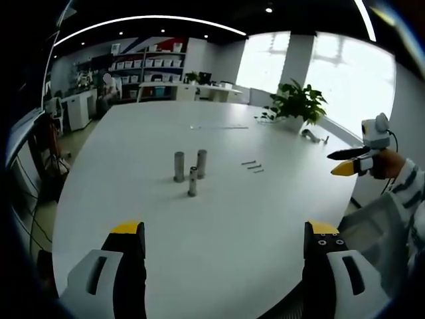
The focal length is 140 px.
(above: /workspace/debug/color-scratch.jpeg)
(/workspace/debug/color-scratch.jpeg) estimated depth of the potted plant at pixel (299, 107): 30.1 inches
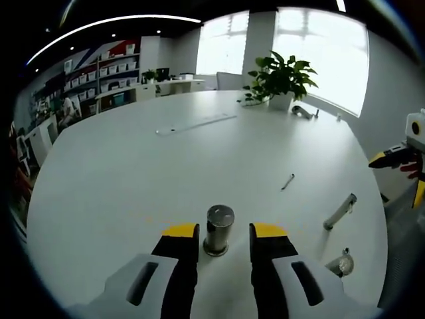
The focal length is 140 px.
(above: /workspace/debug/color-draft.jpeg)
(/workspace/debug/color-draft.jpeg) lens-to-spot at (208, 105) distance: 23.9 inches
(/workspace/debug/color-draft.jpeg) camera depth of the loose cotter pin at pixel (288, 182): 8.7 inches
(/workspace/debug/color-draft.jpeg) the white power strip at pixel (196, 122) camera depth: 16.1 inches
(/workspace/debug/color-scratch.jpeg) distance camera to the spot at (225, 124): 26.1 inches
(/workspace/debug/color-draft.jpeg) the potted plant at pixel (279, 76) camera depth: 24.9 inches
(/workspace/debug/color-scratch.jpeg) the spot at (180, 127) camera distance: 21.1 inches
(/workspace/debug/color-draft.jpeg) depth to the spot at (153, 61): 144.5 inches
